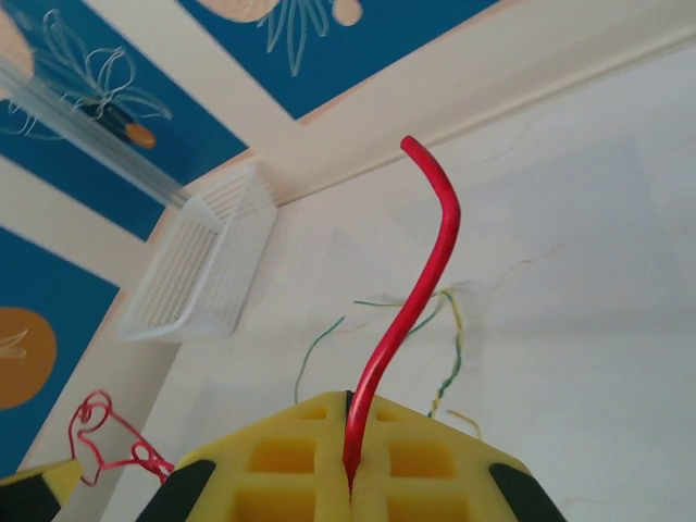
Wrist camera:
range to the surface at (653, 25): 450 mm.
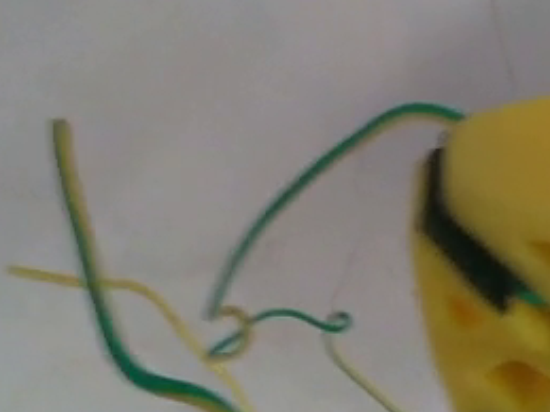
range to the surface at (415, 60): 407 mm.
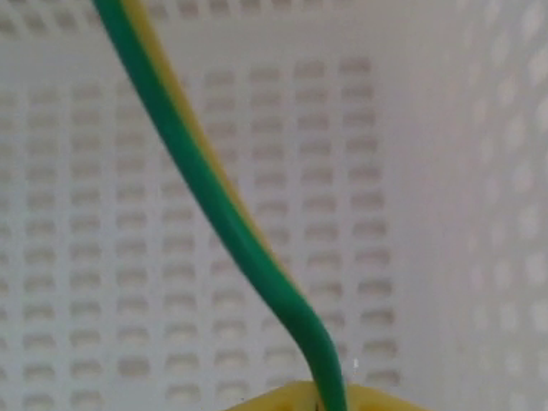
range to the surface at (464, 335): 163 mm.
